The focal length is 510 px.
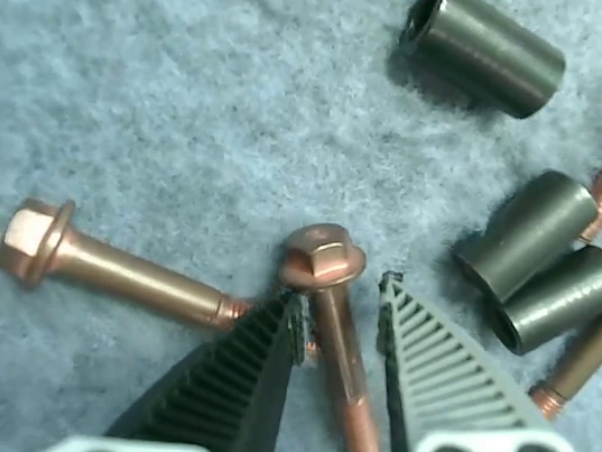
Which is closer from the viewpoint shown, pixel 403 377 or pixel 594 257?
pixel 403 377

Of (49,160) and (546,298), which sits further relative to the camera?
(546,298)

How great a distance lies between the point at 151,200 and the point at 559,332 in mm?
111

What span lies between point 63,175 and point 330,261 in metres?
0.060

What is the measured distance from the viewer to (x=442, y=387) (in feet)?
0.284

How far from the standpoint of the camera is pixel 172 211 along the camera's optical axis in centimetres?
11.7

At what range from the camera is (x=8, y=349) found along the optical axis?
0.382 ft

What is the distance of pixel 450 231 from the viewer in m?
0.135

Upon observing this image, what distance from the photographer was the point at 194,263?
121 mm

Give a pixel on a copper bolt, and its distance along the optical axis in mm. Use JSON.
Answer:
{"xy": [333, 338], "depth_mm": 122}

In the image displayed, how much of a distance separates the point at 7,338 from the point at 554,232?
5.19 inches

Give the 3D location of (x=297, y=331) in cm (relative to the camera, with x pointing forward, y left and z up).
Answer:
(11.7, 0.1, -2.4)

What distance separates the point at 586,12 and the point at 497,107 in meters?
0.039

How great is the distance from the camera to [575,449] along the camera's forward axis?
0.541 feet

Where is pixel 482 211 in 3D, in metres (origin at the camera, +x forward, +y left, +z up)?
(0.136, -0.049, 0.004)

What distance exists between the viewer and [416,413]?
8.2 centimetres

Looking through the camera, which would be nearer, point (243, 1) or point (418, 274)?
point (243, 1)

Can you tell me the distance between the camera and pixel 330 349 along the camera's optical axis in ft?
0.408
